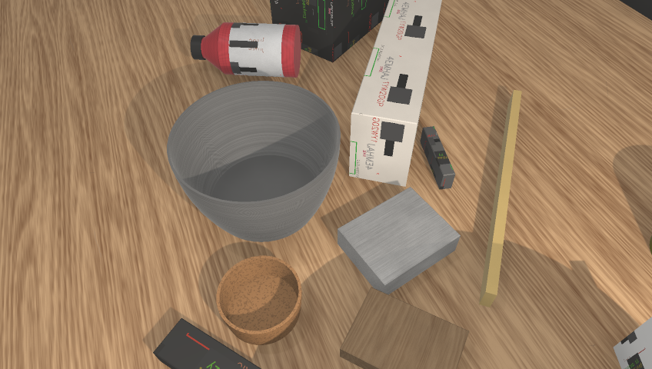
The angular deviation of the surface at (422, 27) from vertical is 90 degrees.
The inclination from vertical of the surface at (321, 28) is 0 degrees.
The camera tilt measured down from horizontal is 51 degrees.
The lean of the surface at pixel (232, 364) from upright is 90 degrees.
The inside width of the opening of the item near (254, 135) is 14.7 cm.
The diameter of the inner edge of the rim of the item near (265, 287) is 6.4 cm.
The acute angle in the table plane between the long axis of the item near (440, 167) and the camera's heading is 8 degrees.
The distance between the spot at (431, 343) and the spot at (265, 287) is 14.7 cm.
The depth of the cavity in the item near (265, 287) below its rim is 2.6 cm.
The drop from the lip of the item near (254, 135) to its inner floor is 8.4 cm.
